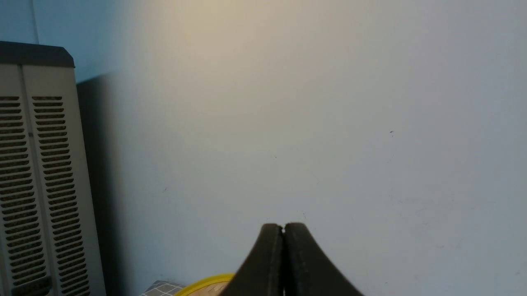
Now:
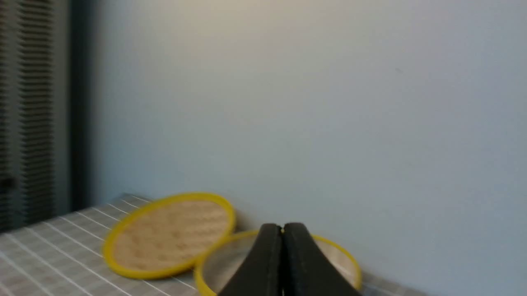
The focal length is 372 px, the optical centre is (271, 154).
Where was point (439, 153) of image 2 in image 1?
[457, 213]
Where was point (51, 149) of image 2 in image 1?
[86, 245]
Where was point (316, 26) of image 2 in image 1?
[319, 105]
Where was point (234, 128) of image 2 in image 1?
[255, 205]
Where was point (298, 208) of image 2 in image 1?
hidden
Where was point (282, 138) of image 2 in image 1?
[302, 212]
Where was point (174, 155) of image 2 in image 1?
[201, 237]
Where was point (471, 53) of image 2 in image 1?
[468, 115]
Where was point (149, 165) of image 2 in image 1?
[178, 249]
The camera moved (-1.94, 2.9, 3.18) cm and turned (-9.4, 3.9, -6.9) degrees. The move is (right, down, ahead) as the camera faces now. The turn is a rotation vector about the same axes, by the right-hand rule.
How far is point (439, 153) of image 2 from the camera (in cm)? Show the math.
Match in image 1: (457, 213)
Lens distortion: small
With the camera's turn undone = (457, 213) rotated by (9.4, -3.9, 6.9) degrees = (419, 170)
Disparity in x = 419 − 439 = -20 px
Pixels from centre = 419 − 271 = 148 px
Depth = (focal length × move right − pixels from centre × move ahead) / disparity = (372 × (-1.94) − 148 × 3.18) / (-20) = (-721.68 − 470.64) / (-20) = -1192.32 / (-20) = 59.6 cm
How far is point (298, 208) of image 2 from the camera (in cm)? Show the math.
Match in image 1: hidden, so can't triangulate
Depth ≈ 78.0 cm
